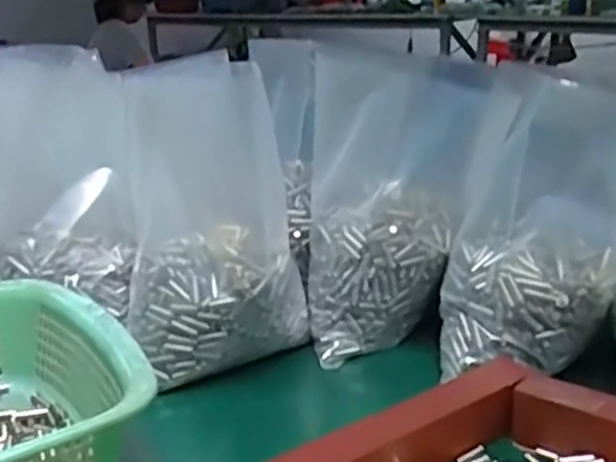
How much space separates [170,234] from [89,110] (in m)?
0.114

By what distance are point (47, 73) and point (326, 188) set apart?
0.784 feet

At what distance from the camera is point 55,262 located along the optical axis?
0.551 m

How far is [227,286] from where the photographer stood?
0.508 metres

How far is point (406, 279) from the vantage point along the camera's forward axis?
55.0 centimetres

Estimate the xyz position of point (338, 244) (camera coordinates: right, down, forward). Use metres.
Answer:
(0.023, 0.011, 0.563)

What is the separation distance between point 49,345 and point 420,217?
0.938 feet

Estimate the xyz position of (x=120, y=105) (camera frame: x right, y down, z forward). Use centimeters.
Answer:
(-14.4, -9.7, 56.8)

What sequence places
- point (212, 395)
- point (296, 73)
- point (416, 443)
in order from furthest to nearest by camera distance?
point (296, 73) > point (212, 395) > point (416, 443)

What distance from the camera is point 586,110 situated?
452 millimetres

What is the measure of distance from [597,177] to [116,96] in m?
0.356

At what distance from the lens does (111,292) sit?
22.23 inches

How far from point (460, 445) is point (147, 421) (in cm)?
22.4

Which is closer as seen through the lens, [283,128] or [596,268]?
[596,268]

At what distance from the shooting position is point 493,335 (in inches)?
19.60

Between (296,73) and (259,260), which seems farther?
(296,73)

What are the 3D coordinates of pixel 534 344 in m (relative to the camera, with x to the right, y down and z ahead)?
(0.151, 0.075, 0.492)

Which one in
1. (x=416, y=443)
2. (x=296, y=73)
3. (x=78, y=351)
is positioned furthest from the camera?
(x=296, y=73)

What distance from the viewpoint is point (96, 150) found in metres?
0.579

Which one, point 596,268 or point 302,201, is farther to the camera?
point 302,201

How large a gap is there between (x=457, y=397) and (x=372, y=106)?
22.1cm

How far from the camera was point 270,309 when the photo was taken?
1.728 ft

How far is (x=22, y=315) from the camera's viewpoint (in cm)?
52.0
